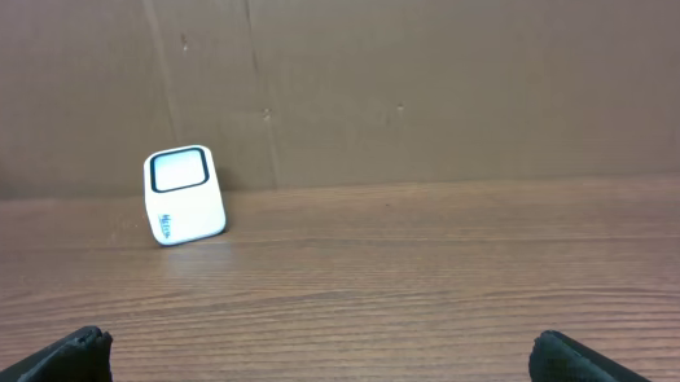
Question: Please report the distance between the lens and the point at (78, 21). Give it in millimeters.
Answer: About 584 mm from the camera.

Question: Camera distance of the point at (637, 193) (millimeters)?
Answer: Its depth is about 536 mm.

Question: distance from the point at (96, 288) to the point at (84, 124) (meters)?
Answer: About 0.323 m apart.

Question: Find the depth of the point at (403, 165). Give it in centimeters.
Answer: It's roughly 62.0 cm from the lens.

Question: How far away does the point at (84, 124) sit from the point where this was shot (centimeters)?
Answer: Estimated at 65.2 cm.

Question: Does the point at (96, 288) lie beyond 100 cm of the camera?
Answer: No

